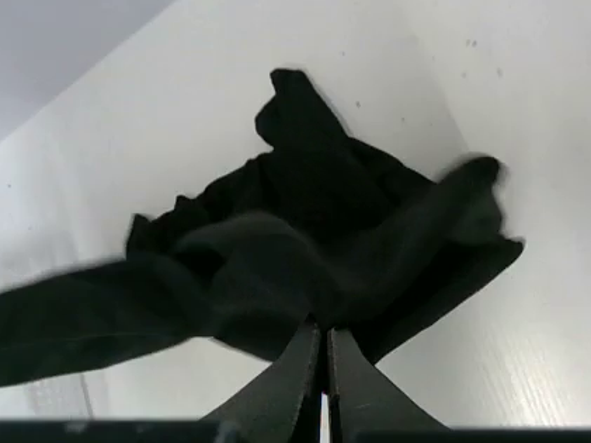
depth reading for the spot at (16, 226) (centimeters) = 76
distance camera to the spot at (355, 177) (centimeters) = 49
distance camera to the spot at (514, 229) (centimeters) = 43
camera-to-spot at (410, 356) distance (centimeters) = 46
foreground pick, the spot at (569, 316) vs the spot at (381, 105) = spot at (569, 316)
